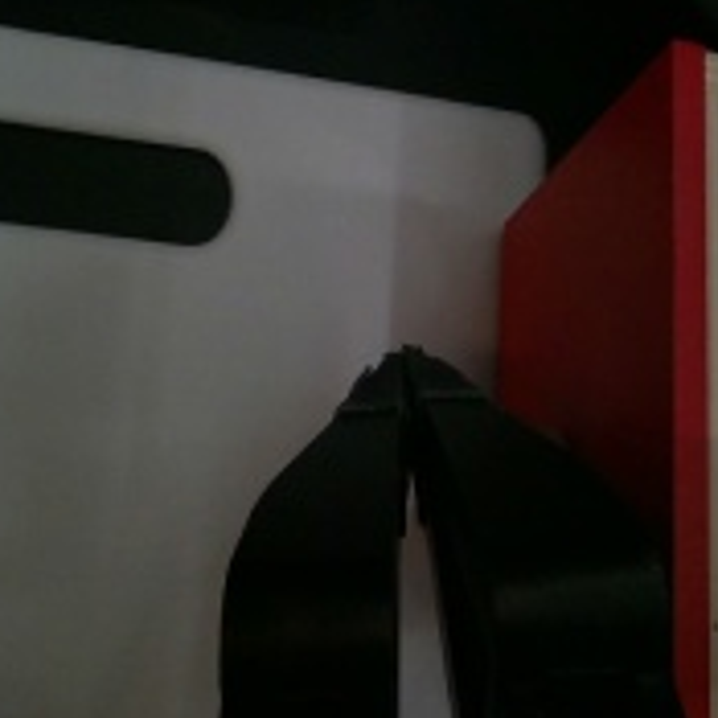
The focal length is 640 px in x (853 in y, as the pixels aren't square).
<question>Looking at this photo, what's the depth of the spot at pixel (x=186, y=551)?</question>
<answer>7.0 inches.</answer>
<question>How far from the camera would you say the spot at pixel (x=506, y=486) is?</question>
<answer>3.5 inches.</answer>
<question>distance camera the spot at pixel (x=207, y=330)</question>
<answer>7.2 inches.</answer>
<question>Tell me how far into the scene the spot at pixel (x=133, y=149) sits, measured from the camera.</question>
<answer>7.3 inches.</answer>
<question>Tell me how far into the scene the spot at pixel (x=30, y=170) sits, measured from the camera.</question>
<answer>7.1 inches.</answer>
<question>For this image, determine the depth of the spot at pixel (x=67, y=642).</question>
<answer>6.7 inches.</answer>
